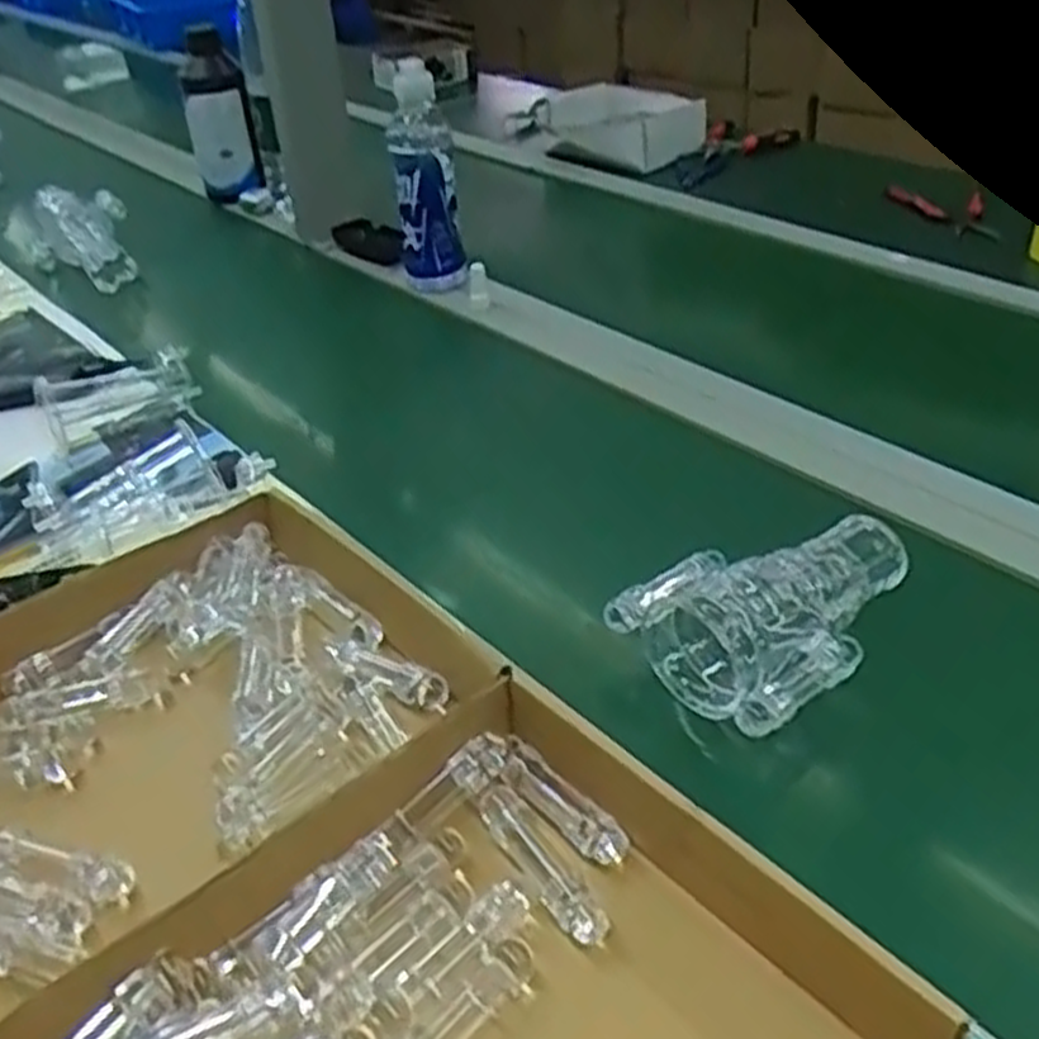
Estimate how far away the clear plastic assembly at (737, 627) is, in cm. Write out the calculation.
Edges: (663, 687), (886, 524)
Physical span ≈ 17.2 cm
Apparent span = sqrt((886 - 663)^2 + (687 - 524)^2) = 276 px
Focal length ≈ 1010 px
Depth = focal length * physical span / apparent span = 1010 * 17.2 / 276 = 62.9 cm
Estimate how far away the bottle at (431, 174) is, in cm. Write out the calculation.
Edges: (409, 58), (439, 291)
Physical span ≈ 25.6 cm
Apparent span = sqrt((439 - 409)^2 + (291 - 58)^2) = 235 px
Depth = focal length * physical span / apparent span = 1010 * 25.6 / 235 = 110.0 cm
